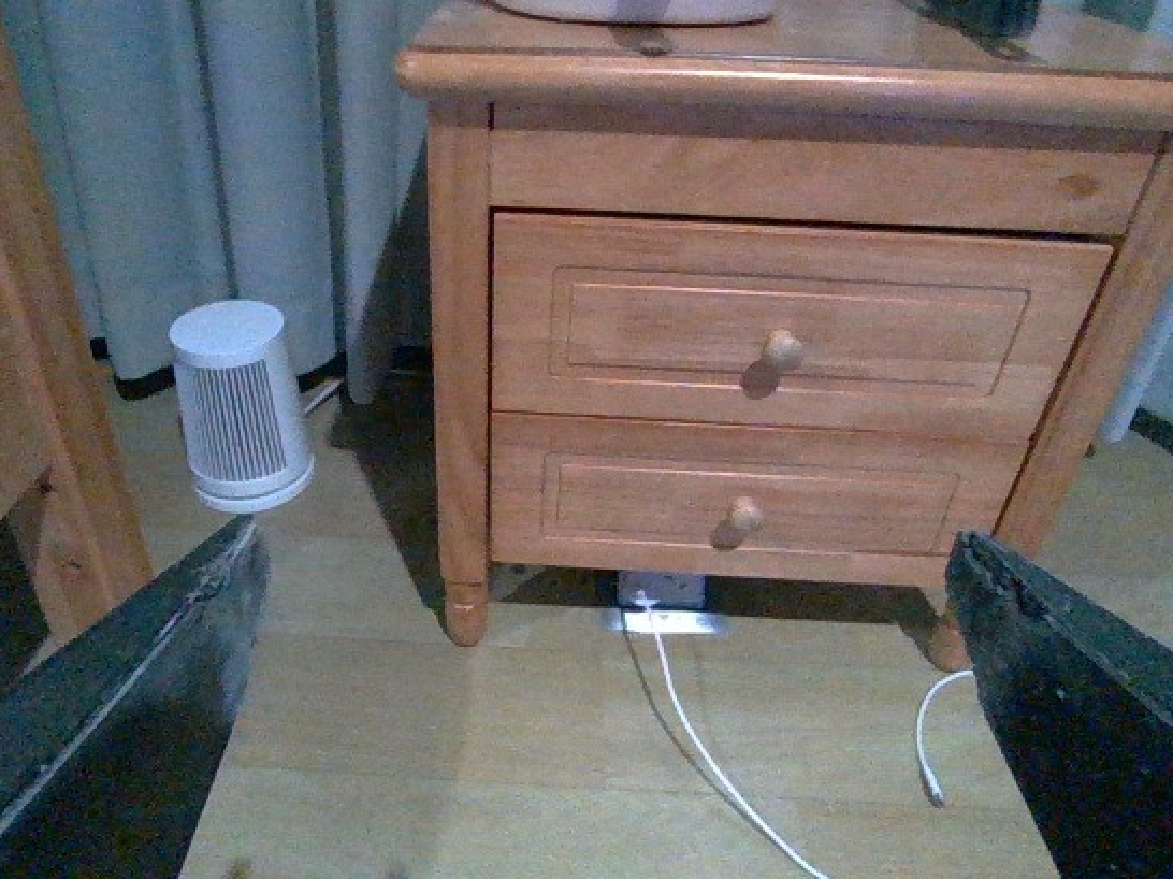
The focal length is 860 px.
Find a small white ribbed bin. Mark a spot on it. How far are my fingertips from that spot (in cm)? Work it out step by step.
Where the fingertips would meet: pixel (604, 555), depth ~ 10.2 cm
Small white ribbed bin: pixel (252, 460), depth ~ 81.4 cm
Forward = object depth - fingertip depth = 81.4 - 10.2 = 71.2 cm
Right of the fingertips ~ -27.2 cm
Down from the fingertips ~ 6.0 cm
Total distance = sqrt(forward**2 + right**2 + down**2) = sqrt(71.2**2 + (-27.2)**2 + 6.0**2) = 76.5 cm
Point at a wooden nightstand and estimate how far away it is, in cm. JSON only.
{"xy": [800, 286], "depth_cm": 52.6}
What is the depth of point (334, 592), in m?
0.78
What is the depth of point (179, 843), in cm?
8.0
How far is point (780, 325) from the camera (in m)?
0.54
